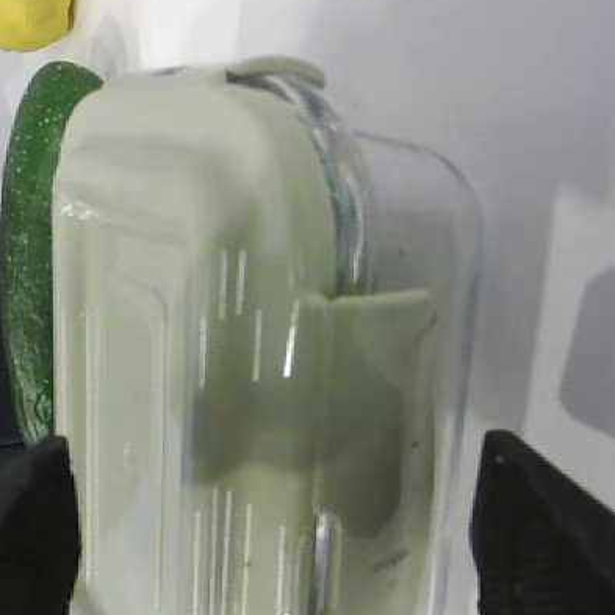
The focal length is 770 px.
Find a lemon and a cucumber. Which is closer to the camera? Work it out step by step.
Lemon: pixel (14, 13), depth ≈ 30.4 cm
Cucumber: pixel (63, 83), depth ≈ 27.4 cm
Compare the depths: 27.4 < 30.4
Closer to the camera: cucumber
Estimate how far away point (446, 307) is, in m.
0.16
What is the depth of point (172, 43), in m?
0.26
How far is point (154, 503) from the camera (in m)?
0.15
